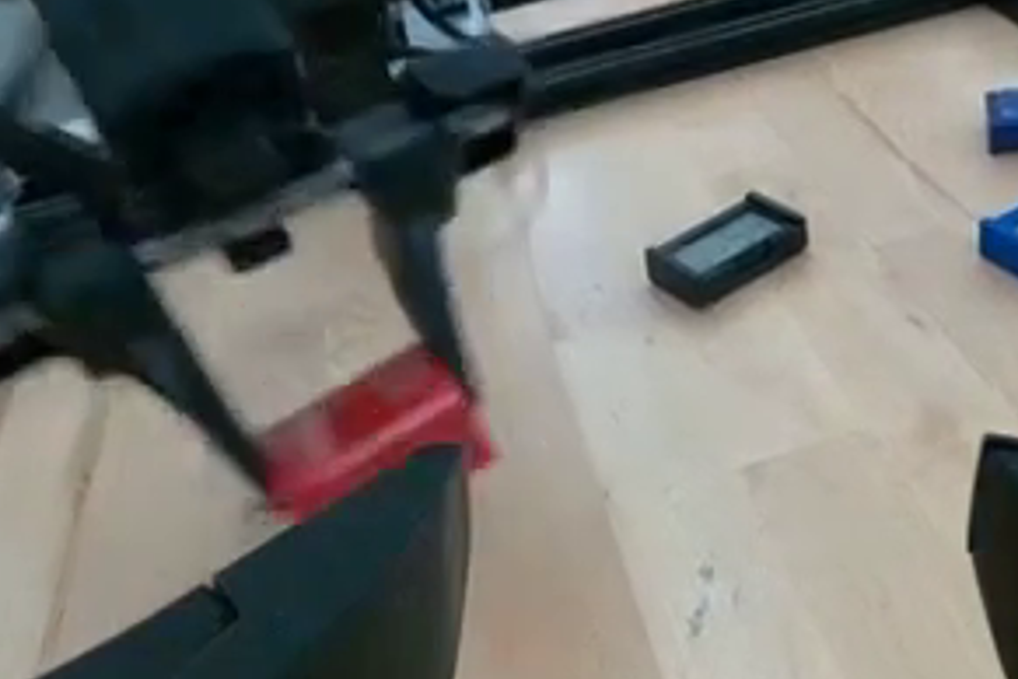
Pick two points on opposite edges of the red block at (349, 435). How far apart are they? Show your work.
True span ~ 5.4 cm
Edge pixels: (271, 458), (466, 401)
Span in the image = sqrt((466 - 271)**2 + (458 - 401)**2) = 203 px
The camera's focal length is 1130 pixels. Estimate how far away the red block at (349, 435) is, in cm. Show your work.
Depth = focal length * true span / span in the image = 1130 * 5.4 / 203 = 30.1 cm
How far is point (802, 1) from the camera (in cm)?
65.1
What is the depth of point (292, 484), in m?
0.30
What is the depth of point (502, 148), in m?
0.37
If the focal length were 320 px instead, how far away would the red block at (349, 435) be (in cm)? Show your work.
Depth = focal length * true span / span in the image = 320 * 5.4 / 203 = 8.5 cm
